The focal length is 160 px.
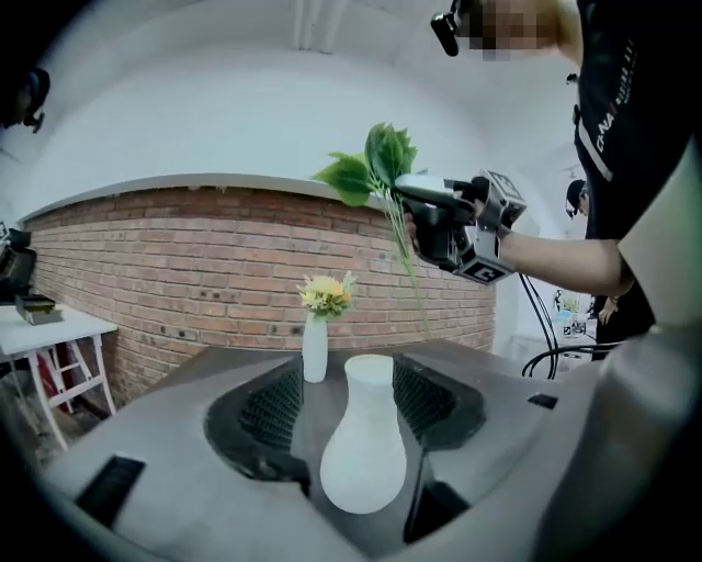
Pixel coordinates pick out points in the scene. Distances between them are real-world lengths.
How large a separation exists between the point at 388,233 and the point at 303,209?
0.44m

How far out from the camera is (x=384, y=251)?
82.6 cm

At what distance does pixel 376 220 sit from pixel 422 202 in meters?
0.66

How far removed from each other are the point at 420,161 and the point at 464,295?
2.932ft

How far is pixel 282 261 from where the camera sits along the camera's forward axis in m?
0.67

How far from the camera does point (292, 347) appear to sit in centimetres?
66.0

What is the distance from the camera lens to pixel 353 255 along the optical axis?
2.541 feet

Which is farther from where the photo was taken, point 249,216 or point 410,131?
point 410,131

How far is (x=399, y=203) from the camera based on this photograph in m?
0.22

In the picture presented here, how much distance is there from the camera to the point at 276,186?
606 millimetres

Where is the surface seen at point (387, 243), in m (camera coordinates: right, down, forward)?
(0.194, -0.185, 0.835)

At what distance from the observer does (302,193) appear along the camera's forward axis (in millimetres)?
712

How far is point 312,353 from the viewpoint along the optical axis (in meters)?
0.44

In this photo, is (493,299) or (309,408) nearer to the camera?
(309,408)

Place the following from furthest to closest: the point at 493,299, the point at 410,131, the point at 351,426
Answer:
the point at 493,299
the point at 410,131
the point at 351,426

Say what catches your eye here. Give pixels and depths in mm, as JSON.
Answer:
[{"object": "leaves", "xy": [373, 166], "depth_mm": 197}]

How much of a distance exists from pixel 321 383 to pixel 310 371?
49 mm

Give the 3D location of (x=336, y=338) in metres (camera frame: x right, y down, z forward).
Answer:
(-0.063, 0.270, 0.721)
